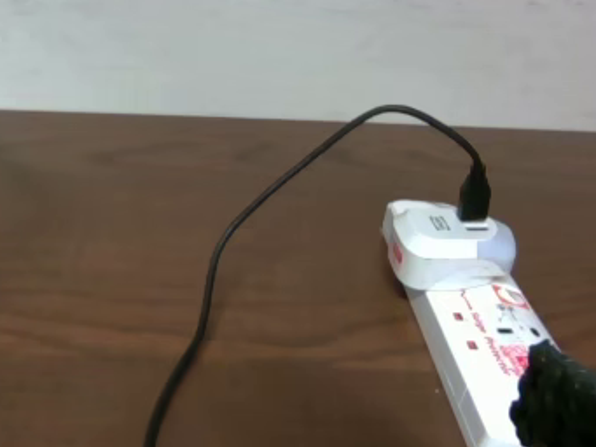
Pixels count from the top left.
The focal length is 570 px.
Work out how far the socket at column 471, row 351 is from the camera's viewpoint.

Approx. 31.1 centimetres.

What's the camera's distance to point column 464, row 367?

Approx. 30.1 centimetres.

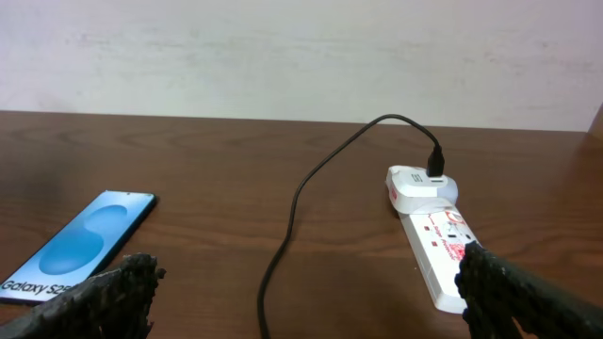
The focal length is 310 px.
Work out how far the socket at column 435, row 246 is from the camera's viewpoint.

Approx. 29.5 centimetres.

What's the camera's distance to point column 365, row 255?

Approx. 31.8 centimetres.

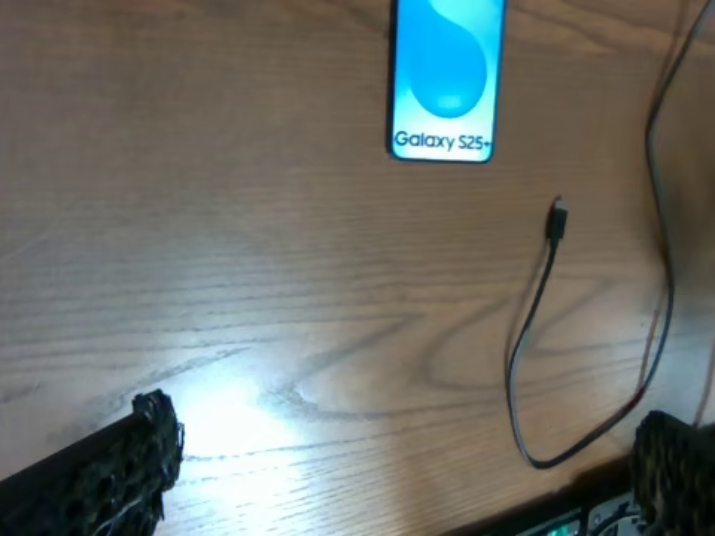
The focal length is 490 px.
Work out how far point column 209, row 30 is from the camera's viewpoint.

Approx. 25.5 centimetres.

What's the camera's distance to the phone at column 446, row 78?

Approx. 29.2 centimetres.

